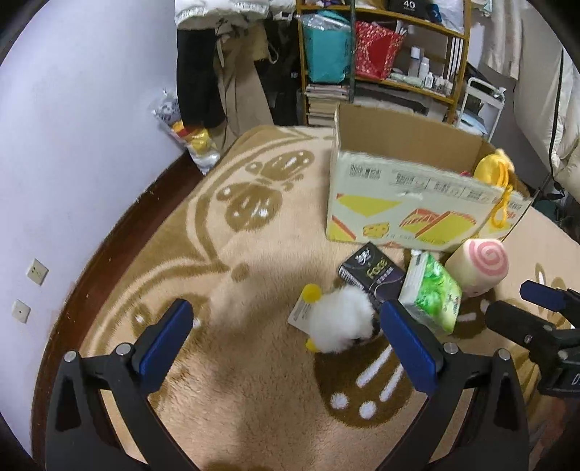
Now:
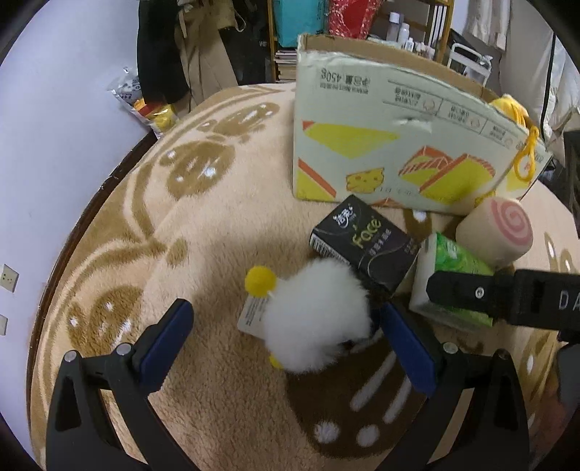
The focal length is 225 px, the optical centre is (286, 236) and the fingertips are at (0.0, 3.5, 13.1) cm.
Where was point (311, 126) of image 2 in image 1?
[341, 196]
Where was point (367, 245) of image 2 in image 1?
[376, 276]
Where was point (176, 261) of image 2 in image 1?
[240, 278]
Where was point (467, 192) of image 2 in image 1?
[452, 236]
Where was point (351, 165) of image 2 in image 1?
[367, 220]
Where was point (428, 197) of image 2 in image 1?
[422, 240]
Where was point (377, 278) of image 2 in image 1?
[380, 298]
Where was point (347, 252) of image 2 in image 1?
[362, 280]
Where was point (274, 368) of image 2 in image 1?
[307, 351]
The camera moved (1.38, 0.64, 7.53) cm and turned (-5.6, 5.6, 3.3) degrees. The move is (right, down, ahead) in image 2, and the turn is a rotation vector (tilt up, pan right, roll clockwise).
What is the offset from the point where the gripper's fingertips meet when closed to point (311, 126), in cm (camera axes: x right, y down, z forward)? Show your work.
In image 1: (341, 196)
Lens distortion: too large to triangulate
Estimated depth ≈ 11.5 cm
Right of the camera ≈ 1.4 cm
Down from the camera ≈ -6.2 cm
Offset = (right, down, depth) - fingertips = (1.4, -6.2, 11.5) - (0.0, 3.5, 13.1) = (1.4, -9.7, -1.6) cm
Would closing now pinch that exact spot? no
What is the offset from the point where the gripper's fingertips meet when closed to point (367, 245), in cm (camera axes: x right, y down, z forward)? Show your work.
In image 1: (376, 276)
Lens distortion: too large to triangulate
Estimated depth ≈ 13.1 cm
Right of the camera ≈ 5.0 cm
Down from the camera ≈ 0.5 cm
Offset = (right, down, depth) - fingertips = (5.0, 0.5, 13.1) - (0.0, 3.5, 13.1) = (5.0, -3.0, 0.0) cm
Would closing now pinch that exact spot? no
